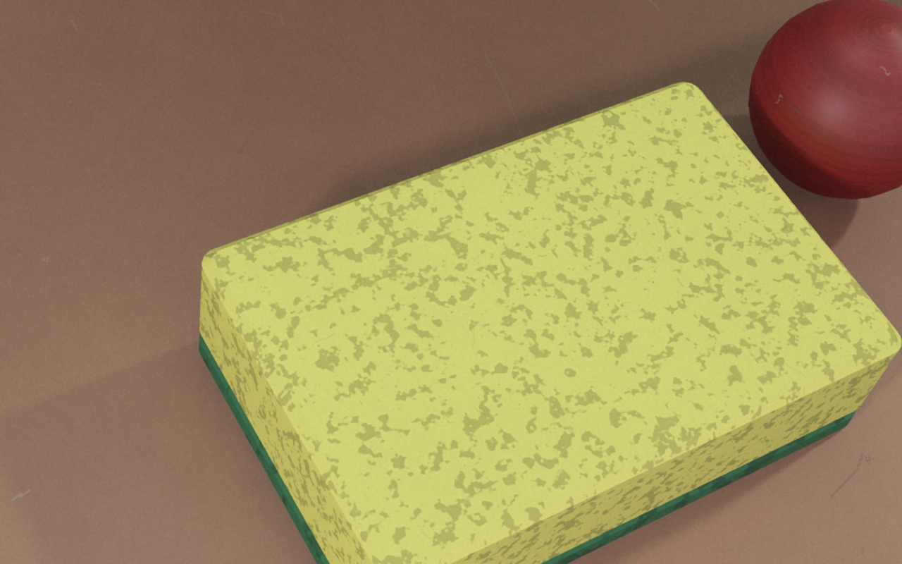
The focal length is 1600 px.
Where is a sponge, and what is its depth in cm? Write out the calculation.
Pixel: (538, 342)
Opposite edges: (256, 454), (828, 249)
Span in pixels = √((828 - 256)² + (454 - 249)²) = 608 px
Physical span ≈ 11.4 cm
Distance = focal length · physical span / span in pixels = 1600 · 11.4 / 608 = 30.0 cm
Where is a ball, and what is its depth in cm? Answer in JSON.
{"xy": [833, 99], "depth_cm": 32.3}
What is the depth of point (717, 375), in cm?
28.4
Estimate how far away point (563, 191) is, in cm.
30.3
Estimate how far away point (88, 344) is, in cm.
30.4
